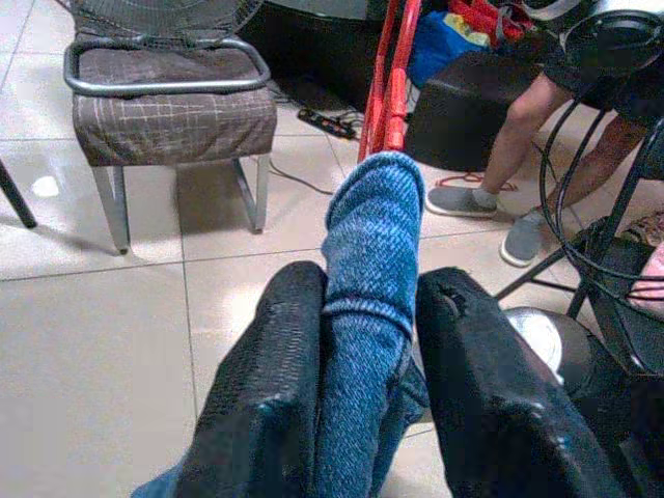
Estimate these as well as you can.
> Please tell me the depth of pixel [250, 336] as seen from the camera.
0.072 meters.
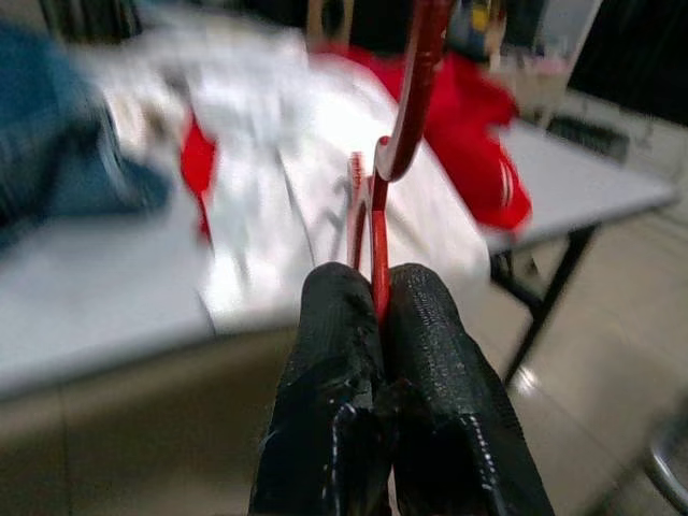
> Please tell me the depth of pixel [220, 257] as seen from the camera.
0.267 meters.
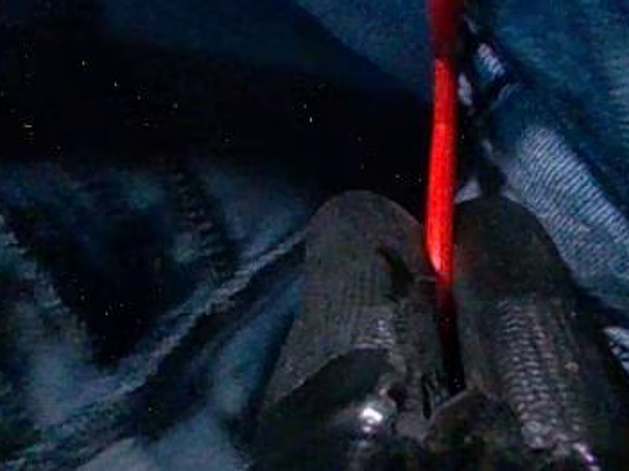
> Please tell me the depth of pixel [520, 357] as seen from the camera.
0.064 meters.
